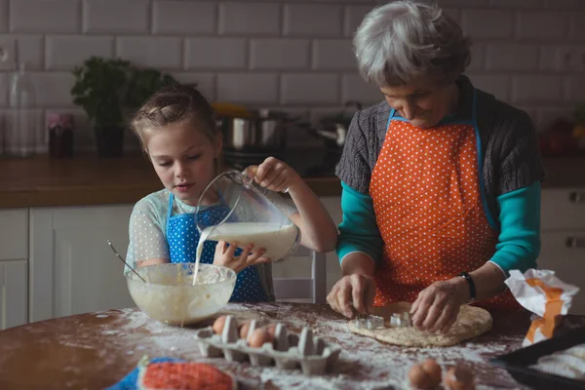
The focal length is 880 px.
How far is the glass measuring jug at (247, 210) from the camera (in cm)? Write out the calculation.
Edge pixels: (197, 203), (299, 230)
Physical span ≈ 20.1 cm
Span in pixels = √((299 - 197)² + (230 - 203)²) = 106 px
Distance = focal length · physical span / span in pixels = 880 · 20.1 / 106 = 166.9 cm
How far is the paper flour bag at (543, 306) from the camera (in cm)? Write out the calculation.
Edge pixels: (530, 269), (529, 345)
Physical span ≈ 12.5 cm
Span in pixels = √((530 - 529)² + (345 - 269)²) = 76 px
Distance = focal length · physical span / span in pixels = 880 · 12.5 / 76 = 144.7 cm
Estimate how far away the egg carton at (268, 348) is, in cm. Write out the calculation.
Edge pixels: (196, 333), (338, 358)
Physical span ≈ 22.3 cm
Span in pixels = √((338 - 196)² + (358 - 333)²) = 144 px
Distance = focal length · physical span / span in pixels = 880 · 22.3 / 144 = 136.3 cm
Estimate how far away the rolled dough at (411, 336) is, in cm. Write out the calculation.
Edge pixels: (347, 323), (492, 326)
Physical span ≈ 25.3 cm
Span in pixels = √((492 - 347)² + (326 - 323)²) = 145 px
Distance = focal length · physical span / span in pixels = 880 · 25.3 / 145 = 153.5 cm
